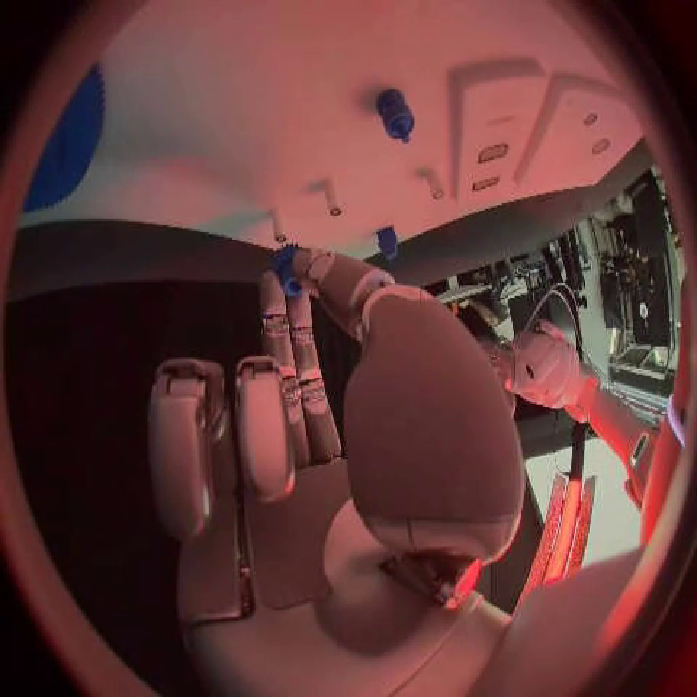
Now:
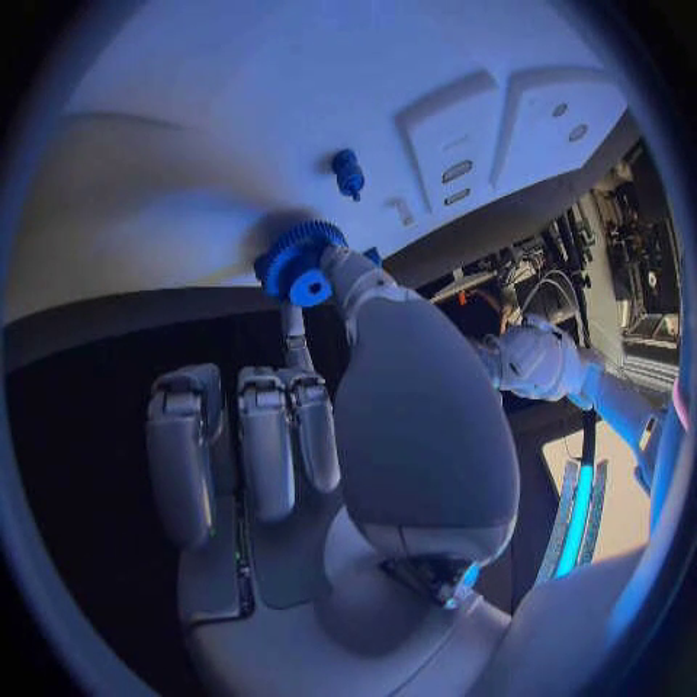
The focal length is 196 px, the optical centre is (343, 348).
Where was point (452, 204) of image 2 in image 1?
[479, 190]
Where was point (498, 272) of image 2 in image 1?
[493, 285]
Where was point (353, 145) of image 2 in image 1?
[402, 87]
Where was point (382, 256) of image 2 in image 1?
[398, 238]
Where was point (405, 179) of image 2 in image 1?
[442, 148]
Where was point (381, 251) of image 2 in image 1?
[397, 232]
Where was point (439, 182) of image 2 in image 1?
[474, 161]
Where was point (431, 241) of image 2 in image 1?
[445, 234]
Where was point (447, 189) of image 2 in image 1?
[480, 171]
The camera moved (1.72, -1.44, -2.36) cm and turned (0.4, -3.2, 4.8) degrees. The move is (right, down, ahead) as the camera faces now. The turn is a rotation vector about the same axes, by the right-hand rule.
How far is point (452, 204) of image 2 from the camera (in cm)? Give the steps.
Same point in image 1: (479, 190)
Lens distortion: too large to triangulate
Estimated depth ≈ 14.9 cm
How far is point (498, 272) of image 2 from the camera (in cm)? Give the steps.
Same point in image 1: (493, 285)
Lens distortion: too large to triangulate
Estimated depth ≈ 109.7 cm
